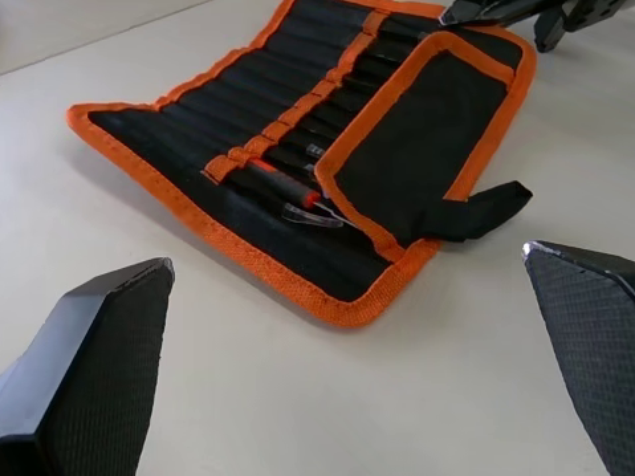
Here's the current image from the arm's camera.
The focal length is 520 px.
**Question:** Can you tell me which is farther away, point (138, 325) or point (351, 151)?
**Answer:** point (351, 151)

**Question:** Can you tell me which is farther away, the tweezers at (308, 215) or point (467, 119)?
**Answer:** point (467, 119)

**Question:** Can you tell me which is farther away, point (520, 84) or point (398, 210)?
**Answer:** point (520, 84)

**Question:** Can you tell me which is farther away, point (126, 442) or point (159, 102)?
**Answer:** point (159, 102)

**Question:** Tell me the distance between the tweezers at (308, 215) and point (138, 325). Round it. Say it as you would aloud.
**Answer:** fourteen centimetres

